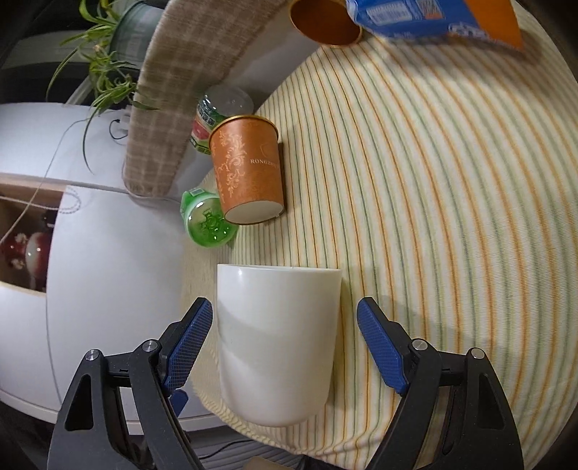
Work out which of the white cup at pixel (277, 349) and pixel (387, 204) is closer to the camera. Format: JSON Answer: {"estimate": "white cup at pixel (277, 349)"}
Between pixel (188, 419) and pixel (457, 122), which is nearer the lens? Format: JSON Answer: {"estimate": "pixel (457, 122)"}
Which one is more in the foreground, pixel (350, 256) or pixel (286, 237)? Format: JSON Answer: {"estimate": "pixel (350, 256)"}
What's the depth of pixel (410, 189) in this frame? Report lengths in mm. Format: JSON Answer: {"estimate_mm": 105}
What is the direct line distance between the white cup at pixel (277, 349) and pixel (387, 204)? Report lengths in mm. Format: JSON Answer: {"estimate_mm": 97}
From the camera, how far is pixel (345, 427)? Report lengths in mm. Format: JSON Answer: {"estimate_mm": 108}
